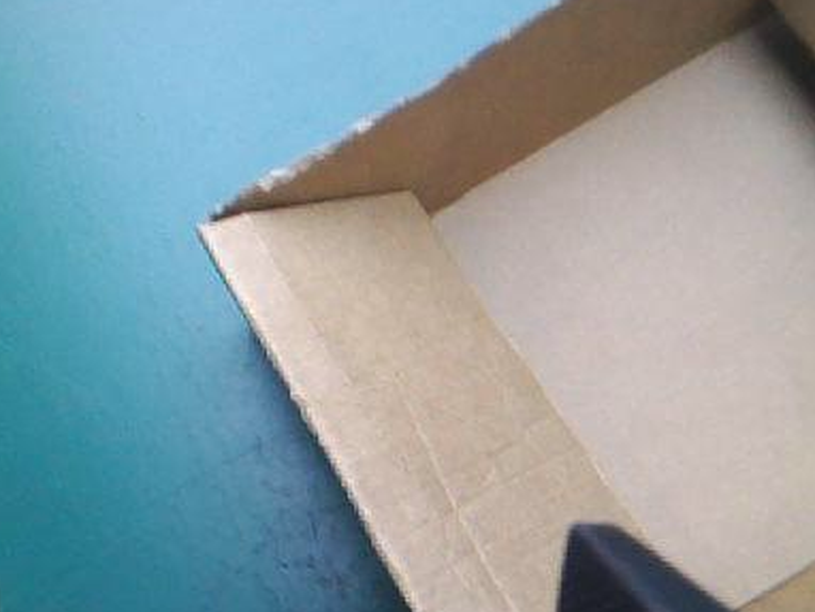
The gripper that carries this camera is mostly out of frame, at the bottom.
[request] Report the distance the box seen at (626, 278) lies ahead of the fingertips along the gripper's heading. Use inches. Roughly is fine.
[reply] approx. 11 inches
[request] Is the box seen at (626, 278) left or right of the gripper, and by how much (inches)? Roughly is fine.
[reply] right 5 inches
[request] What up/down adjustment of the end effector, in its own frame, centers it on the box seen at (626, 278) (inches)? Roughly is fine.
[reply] down 2 inches
